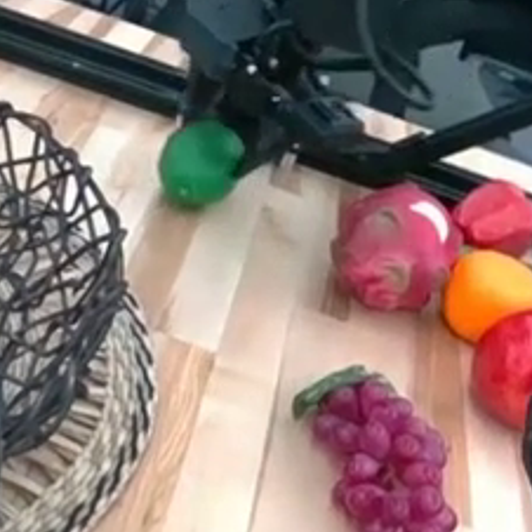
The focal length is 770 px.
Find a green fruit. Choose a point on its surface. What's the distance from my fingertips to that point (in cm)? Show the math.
Where the fingertips would meet: pixel (264, 433), depth ≈ 11.0 cm
Green fruit: pixel (203, 147), depth ≈ 59.1 cm
Forward = object depth − fingertip depth = 59.1 − 11.0 = 48.1 cm
Right of the fingertips ≈ -0.2 cm
Down from the fingertips ≈ -13.7 cm
Straight-line distance = √(forward² + right² + down²) = √(48.1² + (-0.2)² + (-13.7)²) = 50.0 cm
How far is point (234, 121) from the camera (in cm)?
59.4
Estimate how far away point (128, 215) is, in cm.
59.5
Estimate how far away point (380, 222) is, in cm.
55.3
